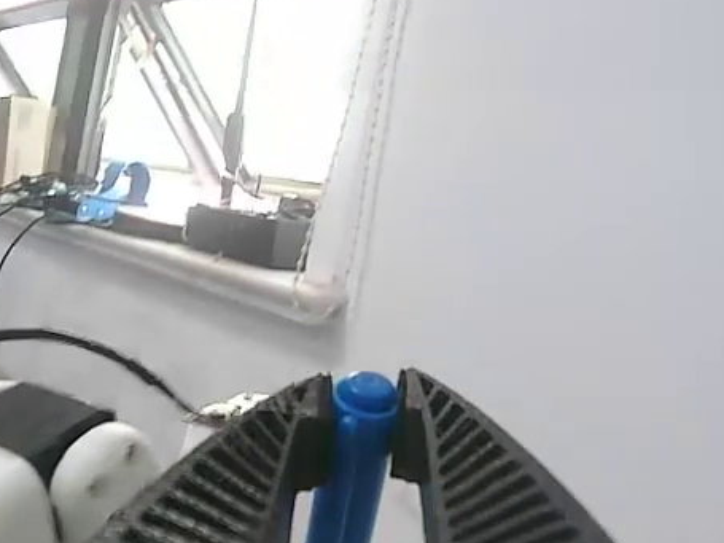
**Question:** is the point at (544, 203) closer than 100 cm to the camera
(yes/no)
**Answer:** yes

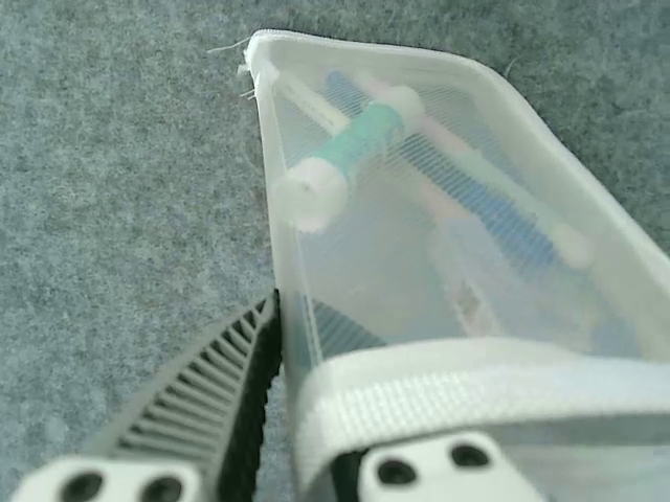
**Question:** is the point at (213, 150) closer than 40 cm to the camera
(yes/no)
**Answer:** yes

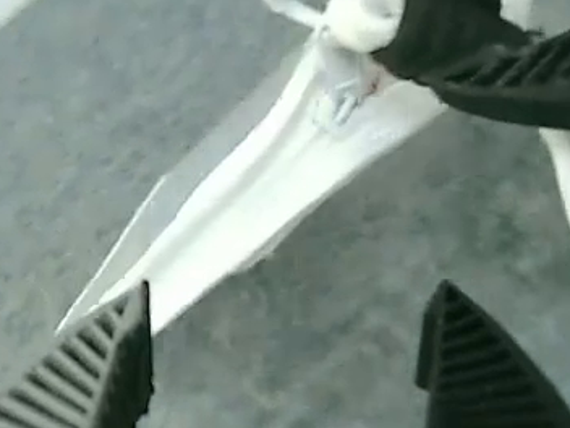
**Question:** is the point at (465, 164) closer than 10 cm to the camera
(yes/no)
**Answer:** no

